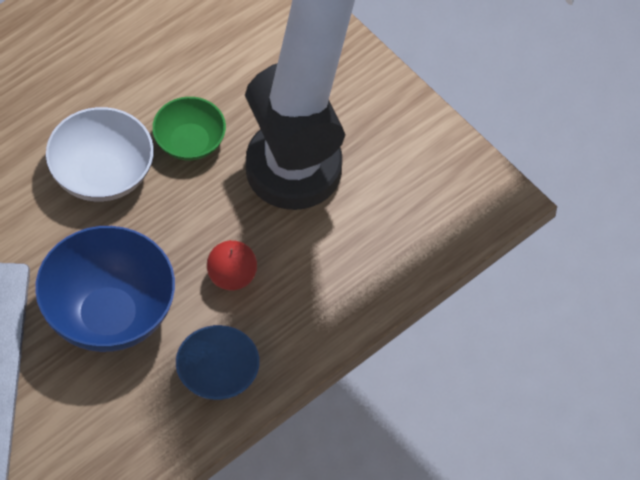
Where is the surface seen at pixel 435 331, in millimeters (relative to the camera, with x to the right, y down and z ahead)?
(187, 148, 4135)

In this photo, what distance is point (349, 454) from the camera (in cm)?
401.7

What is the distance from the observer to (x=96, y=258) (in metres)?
3.259

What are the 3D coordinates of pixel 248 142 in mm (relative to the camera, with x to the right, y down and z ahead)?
(-95, -129, 3387)

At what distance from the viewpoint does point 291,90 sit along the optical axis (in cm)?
316.1

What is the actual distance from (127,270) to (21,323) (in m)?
0.152

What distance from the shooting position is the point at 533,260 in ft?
13.808

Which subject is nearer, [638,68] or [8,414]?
[8,414]

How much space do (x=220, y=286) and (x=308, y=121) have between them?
241mm

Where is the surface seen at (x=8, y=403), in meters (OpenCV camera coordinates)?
(-0.386, 0.203, 3.165)

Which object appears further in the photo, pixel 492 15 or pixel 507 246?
pixel 492 15

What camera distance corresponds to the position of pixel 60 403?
3179 millimetres

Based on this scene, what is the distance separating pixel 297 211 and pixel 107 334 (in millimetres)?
305

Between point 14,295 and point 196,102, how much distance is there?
366 millimetres

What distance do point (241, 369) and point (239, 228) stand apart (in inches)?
8.31

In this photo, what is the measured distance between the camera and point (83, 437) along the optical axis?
3.155 metres

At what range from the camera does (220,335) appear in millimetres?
3213

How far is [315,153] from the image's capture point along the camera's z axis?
127.85 inches

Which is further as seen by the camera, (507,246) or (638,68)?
(638,68)

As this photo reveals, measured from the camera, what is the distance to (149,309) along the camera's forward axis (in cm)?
323.8

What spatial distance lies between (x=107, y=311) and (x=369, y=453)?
88.3 cm
